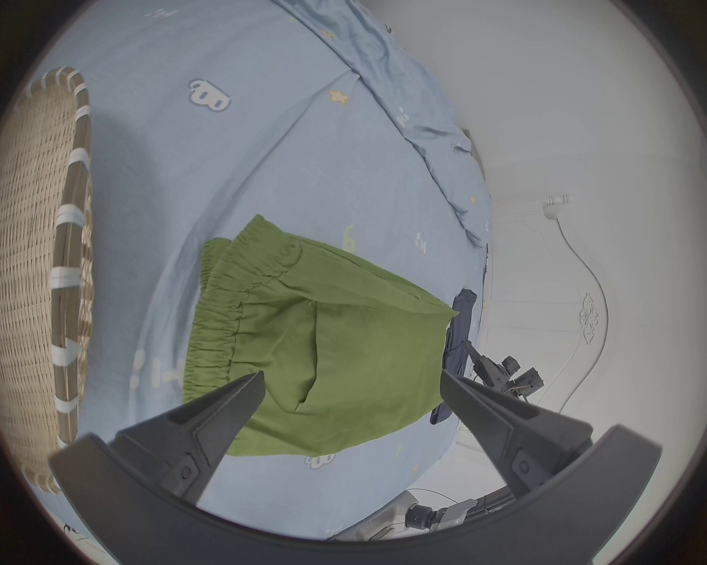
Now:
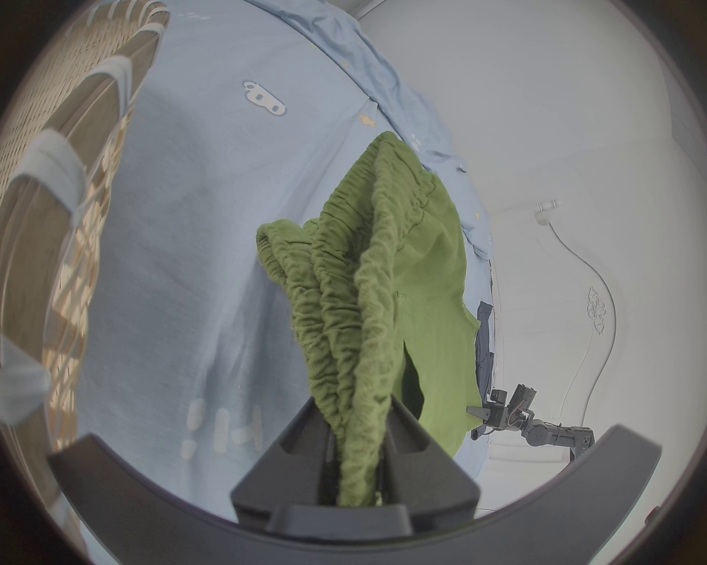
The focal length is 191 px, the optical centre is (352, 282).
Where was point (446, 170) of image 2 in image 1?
[439, 149]
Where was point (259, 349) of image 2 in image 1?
[182, 319]
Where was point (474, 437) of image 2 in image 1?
[433, 421]
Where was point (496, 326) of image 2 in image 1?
[483, 315]
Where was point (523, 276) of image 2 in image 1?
[520, 269]
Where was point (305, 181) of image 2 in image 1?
[233, 176]
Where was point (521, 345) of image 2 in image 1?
[505, 339]
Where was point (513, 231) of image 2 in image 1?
[518, 221]
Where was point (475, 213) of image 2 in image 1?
[471, 197]
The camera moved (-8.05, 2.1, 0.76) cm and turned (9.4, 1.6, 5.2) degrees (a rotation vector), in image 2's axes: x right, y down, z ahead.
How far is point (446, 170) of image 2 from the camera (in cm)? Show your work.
Same point in image 1: (439, 149)
Lens distortion: too large to triangulate
Depth by eye ~ 43.9 cm
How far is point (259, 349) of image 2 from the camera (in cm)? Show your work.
Same point in image 1: (182, 319)
Lens distortion: too large to triangulate
Depth by eye ~ 9.9 cm
